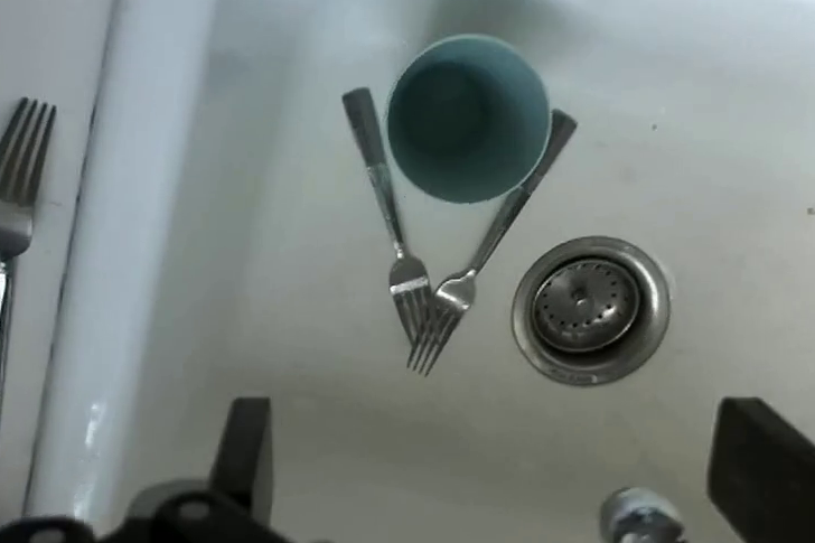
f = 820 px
(1) Tell me if the drain would slide into a 7 cm opening without touching the sides. (yes/no)
Solution: No
(2) Range to the drain? (in cm) Number only.
Solution: 61.6
(3) distance from camera to the light-blue cup? (in cm) Number only.
Solution: 53.5
